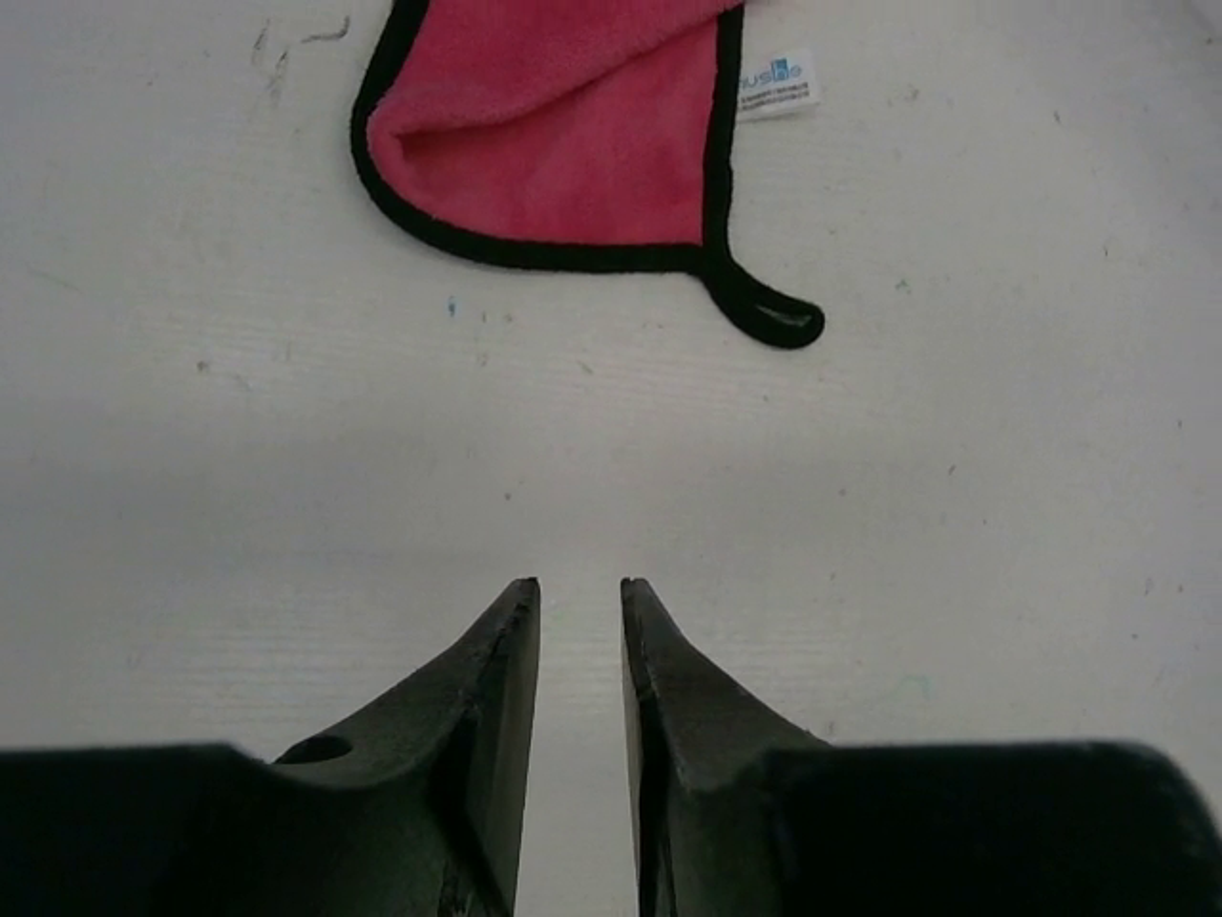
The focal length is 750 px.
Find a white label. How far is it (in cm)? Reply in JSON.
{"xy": [778, 86], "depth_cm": 25.1}
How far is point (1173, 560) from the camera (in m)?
0.295
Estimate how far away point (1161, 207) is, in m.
0.284
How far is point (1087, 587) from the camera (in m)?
0.288
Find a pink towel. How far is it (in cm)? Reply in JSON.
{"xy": [545, 134], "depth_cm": 23.4}
